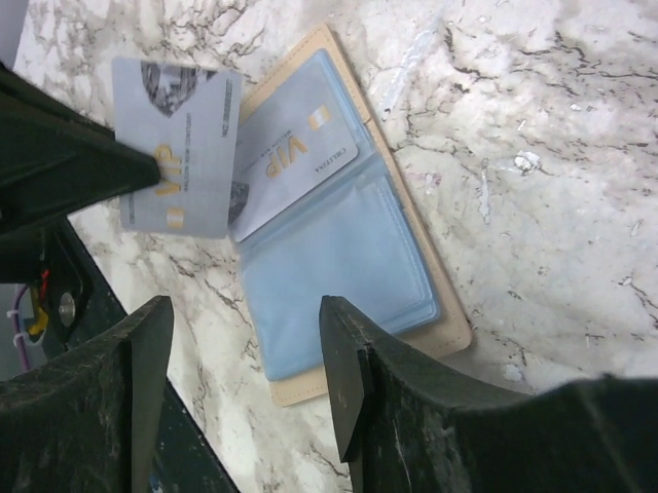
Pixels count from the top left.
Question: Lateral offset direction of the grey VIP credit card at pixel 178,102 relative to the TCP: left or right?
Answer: left

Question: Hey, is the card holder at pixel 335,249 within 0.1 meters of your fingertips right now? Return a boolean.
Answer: true

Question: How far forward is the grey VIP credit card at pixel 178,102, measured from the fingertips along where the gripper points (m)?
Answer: 0.089 meters

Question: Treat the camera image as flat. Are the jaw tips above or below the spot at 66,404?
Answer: above

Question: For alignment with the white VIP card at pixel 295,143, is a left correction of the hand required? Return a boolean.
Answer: false

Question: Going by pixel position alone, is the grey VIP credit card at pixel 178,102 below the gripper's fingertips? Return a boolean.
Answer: false

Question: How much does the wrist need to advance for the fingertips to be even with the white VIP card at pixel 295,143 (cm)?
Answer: 9.7 centimeters

